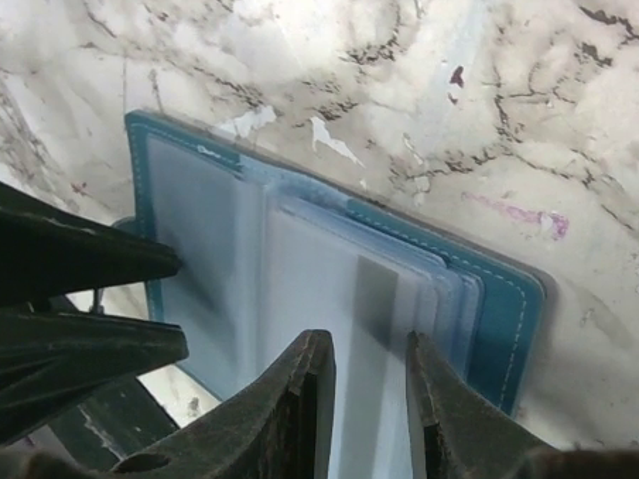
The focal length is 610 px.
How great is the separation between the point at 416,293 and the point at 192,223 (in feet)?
0.309

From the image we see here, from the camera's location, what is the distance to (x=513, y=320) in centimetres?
13.9

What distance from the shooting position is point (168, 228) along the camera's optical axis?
228mm

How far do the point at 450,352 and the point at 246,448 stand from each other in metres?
0.085

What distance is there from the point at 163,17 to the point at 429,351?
0.463 ft

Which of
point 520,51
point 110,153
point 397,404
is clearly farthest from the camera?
point 110,153

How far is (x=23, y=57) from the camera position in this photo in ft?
0.918

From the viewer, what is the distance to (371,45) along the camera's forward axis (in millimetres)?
149

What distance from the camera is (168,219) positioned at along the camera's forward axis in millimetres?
226

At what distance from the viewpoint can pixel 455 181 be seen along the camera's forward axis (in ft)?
0.469

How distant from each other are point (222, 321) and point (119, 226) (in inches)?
2.33

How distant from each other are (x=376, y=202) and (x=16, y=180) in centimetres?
23.7

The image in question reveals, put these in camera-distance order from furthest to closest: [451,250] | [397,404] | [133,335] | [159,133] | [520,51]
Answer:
[159,133] → [133,335] → [397,404] → [451,250] → [520,51]

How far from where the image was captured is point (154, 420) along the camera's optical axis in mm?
306

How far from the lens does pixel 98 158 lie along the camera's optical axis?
0.858 ft

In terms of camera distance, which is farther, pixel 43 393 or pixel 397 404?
pixel 43 393

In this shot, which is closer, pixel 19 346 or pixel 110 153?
pixel 19 346

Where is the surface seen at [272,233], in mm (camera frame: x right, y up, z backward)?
(-14, 2, -187)

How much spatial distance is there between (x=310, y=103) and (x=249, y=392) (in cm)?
9.0

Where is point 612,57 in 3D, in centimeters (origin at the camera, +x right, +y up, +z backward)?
(5.5, 3.4, -11.0)

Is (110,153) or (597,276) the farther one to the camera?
(110,153)

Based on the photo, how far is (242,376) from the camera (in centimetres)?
22.5

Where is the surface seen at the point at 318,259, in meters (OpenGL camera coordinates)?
(0.000, -0.006, -0.176)
